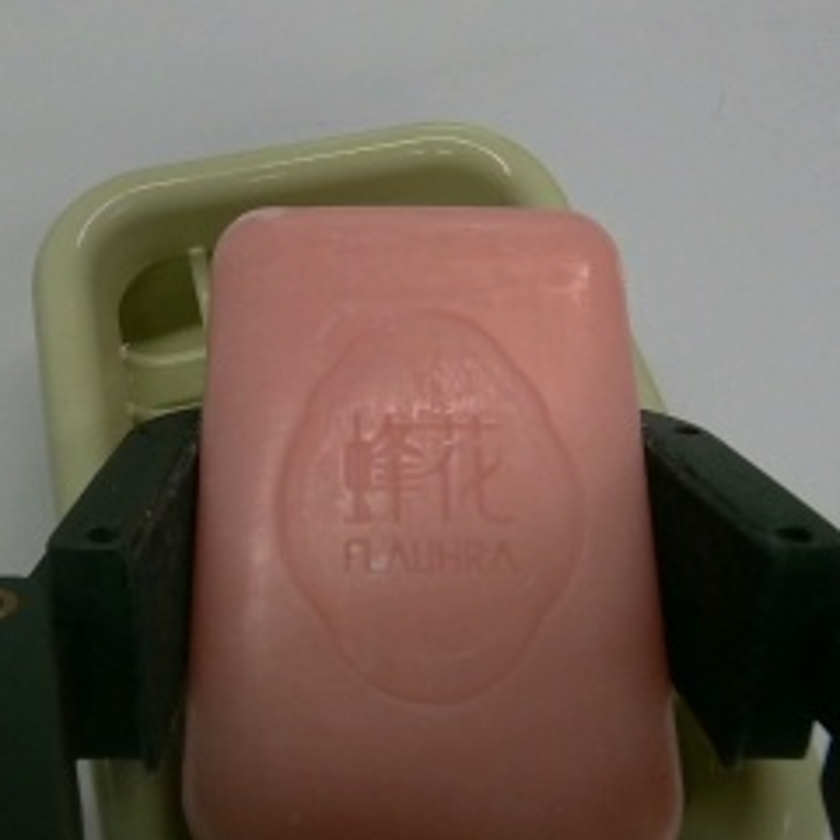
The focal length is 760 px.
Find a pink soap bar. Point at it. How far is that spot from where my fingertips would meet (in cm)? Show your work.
Where the fingertips would meet: at (394, 470), depth ≈ 11.4 cm
Pink soap bar: at (428, 673), depth ≈ 7.4 cm
Forward = object depth - fingertip depth = 7.4 - 11.4 = -4.0 cm
Right of the fingertips ≈ 0.0 cm
Down from the fingertips ≈ 1.7 cm
Distance = √(forward² + right² + down²) = √((-4.0)² + 0.0² + 1.7²) = 4.3 cm
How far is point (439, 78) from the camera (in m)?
0.173
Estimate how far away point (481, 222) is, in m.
0.088
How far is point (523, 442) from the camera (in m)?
0.080
